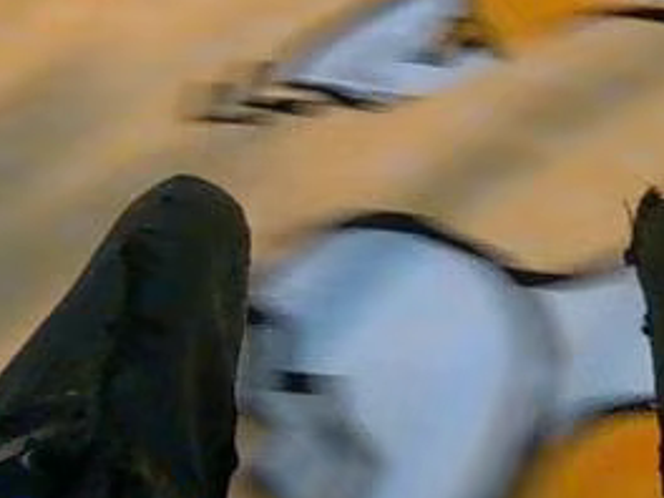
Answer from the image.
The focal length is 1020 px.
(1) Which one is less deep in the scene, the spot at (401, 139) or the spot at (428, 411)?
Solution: the spot at (428, 411)
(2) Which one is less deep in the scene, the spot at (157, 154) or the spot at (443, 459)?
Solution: the spot at (443, 459)
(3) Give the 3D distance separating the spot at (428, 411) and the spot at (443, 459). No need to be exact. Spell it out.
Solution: fourteen millimetres
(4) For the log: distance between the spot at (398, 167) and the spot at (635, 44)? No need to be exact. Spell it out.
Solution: one hundred seven millimetres
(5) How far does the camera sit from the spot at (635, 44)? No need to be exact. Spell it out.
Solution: three hundred sixty-three millimetres
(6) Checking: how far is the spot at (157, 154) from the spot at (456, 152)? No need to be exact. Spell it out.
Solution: one hundred one millimetres
